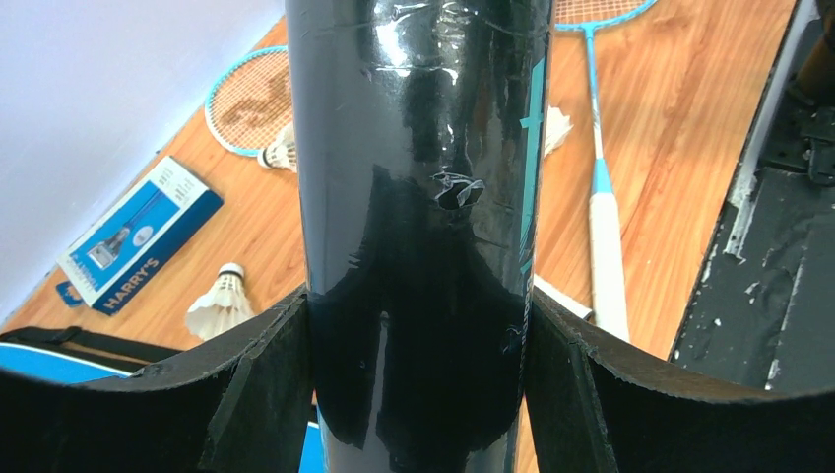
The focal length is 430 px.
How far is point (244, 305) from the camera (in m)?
0.440
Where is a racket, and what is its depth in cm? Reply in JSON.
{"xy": [247, 107], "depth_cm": 62.4}
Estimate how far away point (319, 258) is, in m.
0.103
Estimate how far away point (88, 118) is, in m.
0.567
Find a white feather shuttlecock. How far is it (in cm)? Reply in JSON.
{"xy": [277, 157], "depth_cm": 52.0}
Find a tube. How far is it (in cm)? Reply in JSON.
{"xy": [418, 74], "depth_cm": 8.2}
